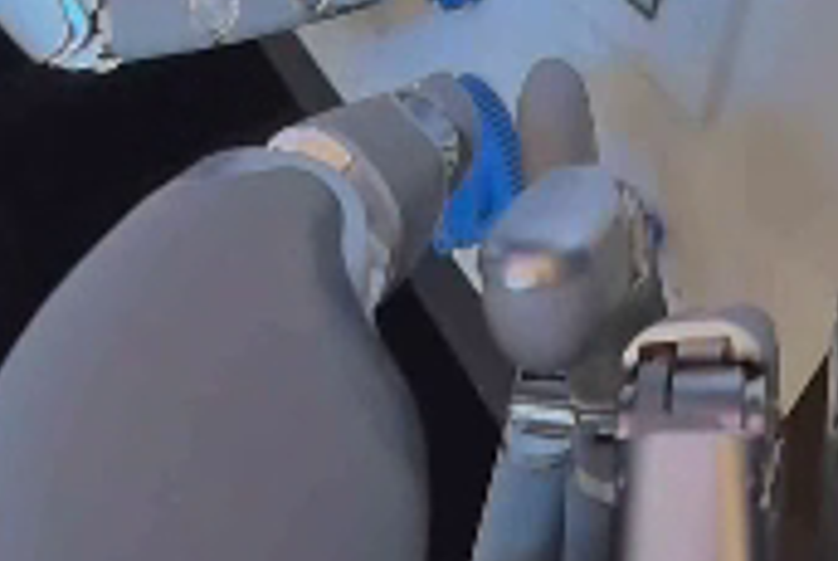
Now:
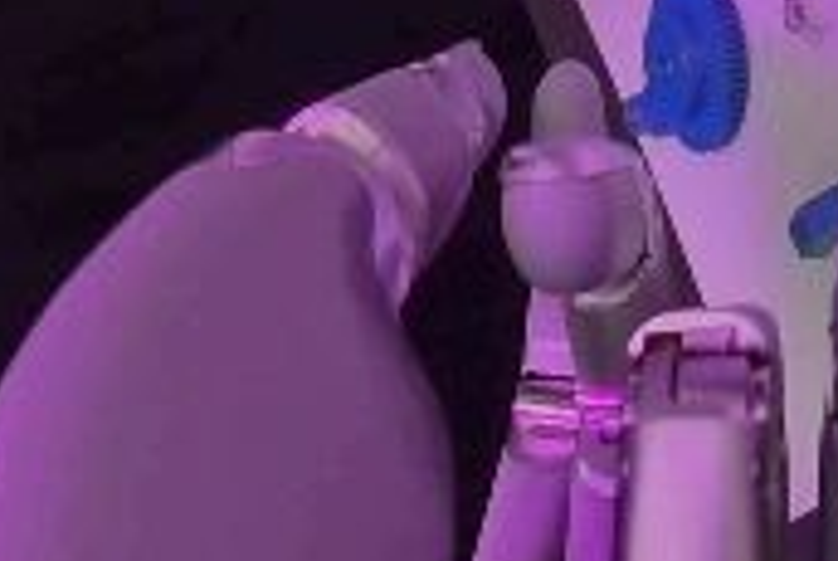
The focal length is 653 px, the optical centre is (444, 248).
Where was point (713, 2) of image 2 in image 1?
[477, 100]
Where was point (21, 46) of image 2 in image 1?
out of view
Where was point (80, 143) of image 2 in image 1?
out of view
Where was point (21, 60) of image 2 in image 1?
out of view
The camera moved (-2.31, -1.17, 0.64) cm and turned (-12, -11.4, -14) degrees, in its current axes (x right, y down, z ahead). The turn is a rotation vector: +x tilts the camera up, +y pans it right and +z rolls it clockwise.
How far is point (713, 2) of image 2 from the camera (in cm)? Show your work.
Same point in image 1: (477, 100)
Lens distortion: too large to triangulate
Estimated depth ~ 23.5 cm
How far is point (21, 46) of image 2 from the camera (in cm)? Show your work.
Same point in image 1: out of view, so can't triangulate
Estimated depth ~ 82.0 cm
